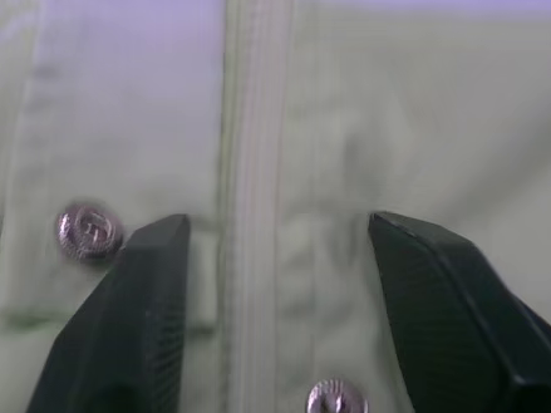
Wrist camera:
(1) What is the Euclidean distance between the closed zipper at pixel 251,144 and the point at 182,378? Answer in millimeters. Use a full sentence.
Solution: Between the closed zipper at pixel 251,144 and the point at 182,378, the distance is 48 millimeters.
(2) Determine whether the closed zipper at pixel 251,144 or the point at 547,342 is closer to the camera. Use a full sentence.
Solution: Between the closed zipper at pixel 251,144 and the point at 547,342, the lens is nearest to the point at 547,342.
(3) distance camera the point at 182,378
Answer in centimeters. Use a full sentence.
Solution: From the lens, the point at 182,378 is about 8.9 centimeters away.
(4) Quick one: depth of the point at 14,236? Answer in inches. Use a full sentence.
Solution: The range from the camera to the point at 14,236 is 3.6 inches.
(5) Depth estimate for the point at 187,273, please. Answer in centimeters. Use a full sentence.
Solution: The point at 187,273 lies at roughly 9.4 centimeters from the camera.
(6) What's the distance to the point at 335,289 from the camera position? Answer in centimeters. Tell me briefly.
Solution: The depth of the point at 335,289 is 9.7 centimeters.
